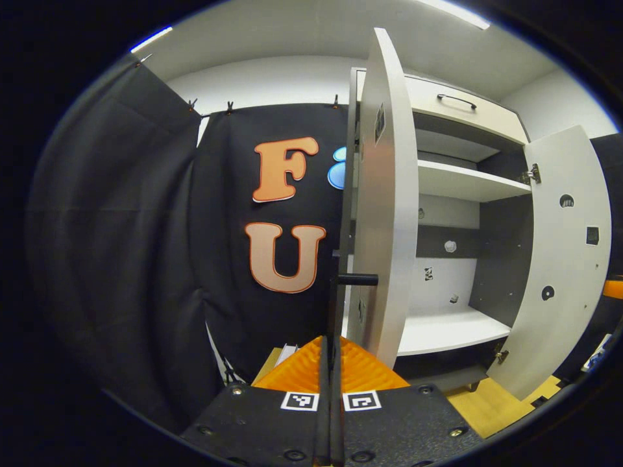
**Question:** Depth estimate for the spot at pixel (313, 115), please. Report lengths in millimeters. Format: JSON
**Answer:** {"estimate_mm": 826}

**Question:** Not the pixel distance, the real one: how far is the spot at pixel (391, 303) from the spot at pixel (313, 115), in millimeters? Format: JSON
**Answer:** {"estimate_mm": 991}

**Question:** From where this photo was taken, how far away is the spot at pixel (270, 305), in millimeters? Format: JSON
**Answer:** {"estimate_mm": 836}

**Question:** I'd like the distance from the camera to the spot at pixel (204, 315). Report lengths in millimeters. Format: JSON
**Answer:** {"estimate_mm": 814}

